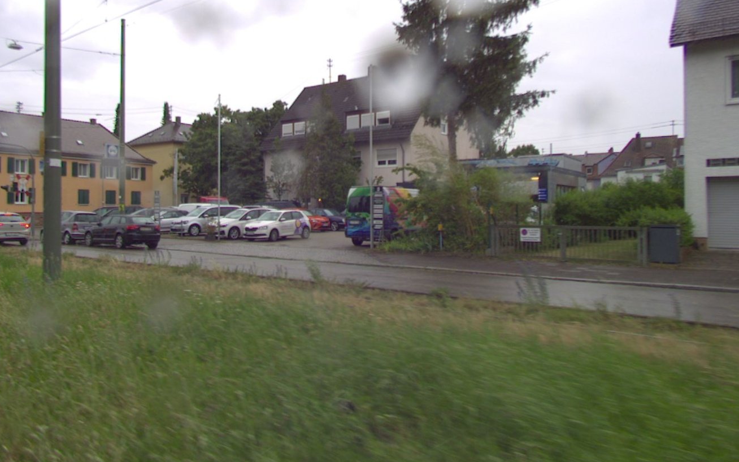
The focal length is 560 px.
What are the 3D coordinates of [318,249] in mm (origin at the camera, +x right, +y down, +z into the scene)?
(-2041, 717, 22111)

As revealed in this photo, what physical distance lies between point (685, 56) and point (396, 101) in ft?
99.4

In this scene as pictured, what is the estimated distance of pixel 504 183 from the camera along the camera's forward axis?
70.1 ft

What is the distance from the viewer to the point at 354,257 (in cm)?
1958

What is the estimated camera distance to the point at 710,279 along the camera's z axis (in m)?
13.5

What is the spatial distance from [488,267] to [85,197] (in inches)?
1959

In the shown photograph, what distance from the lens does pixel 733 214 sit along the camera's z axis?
1779 cm

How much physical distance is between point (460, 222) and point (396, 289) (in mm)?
8982

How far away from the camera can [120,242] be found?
22375 millimetres

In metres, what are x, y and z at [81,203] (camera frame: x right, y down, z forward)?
(-28.95, -2.66, 53.97)

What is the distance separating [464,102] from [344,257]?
22.1ft

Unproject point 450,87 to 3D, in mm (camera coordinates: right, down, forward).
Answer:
(2841, -4995, 20270)

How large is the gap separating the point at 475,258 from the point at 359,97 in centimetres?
3466

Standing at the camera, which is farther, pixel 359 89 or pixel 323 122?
pixel 359 89

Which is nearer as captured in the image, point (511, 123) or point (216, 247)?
point (511, 123)

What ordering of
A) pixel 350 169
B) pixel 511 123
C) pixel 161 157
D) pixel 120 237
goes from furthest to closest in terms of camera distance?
pixel 161 157 → pixel 350 169 → pixel 120 237 → pixel 511 123

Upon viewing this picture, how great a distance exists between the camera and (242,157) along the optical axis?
46.3 metres

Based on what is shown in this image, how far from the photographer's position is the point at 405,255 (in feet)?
64.9

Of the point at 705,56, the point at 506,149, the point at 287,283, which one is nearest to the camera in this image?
the point at 287,283

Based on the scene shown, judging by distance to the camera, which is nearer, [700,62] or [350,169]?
[700,62]

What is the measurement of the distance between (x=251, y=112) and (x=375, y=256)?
42.4m

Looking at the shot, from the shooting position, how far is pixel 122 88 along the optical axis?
2956cm

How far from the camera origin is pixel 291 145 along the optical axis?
4938 centimetres
